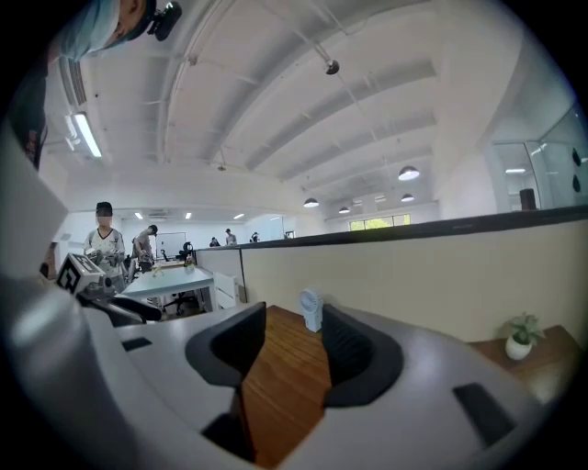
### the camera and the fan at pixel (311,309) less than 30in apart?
Yes

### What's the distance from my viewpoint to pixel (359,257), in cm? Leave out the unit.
32.8

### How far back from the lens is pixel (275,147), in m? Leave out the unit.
3.563

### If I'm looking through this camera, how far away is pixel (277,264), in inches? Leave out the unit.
21.7

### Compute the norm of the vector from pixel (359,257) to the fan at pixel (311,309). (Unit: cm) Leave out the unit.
19.6

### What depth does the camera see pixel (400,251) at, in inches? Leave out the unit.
10.4

